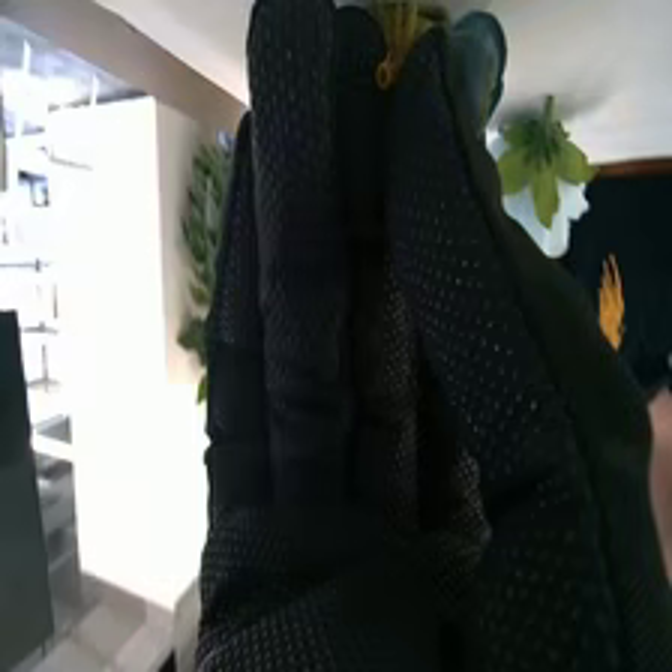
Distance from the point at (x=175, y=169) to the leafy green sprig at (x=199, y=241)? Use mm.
about 322 millimeters
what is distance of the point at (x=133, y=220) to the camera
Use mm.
about 2364 millimeters
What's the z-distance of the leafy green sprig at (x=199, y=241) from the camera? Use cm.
about 250.2 centimeters
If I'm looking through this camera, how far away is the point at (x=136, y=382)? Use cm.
about 244.8 centimeters
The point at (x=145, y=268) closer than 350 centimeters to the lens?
yes
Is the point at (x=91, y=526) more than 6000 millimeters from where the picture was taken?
no
